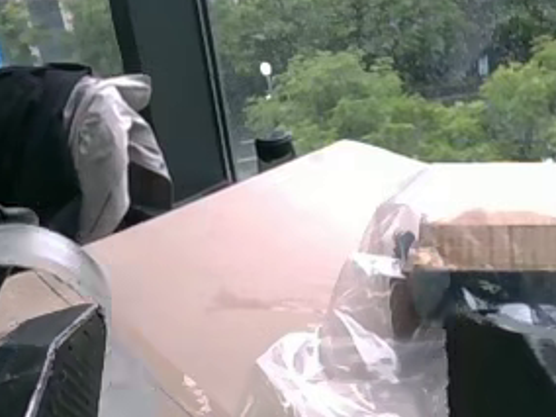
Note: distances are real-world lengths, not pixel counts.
distance from the spot at (239,324) to the spot at (143,138) ... 18 inches.
range delta the spot at (216,347) minus the spot at (6,222) ... 12 inches.
Euclidean the spot at (6,222)–the spot at (269,327) ... 13 inches.
the spot at (494,288) distance from lens ... 17 inches.
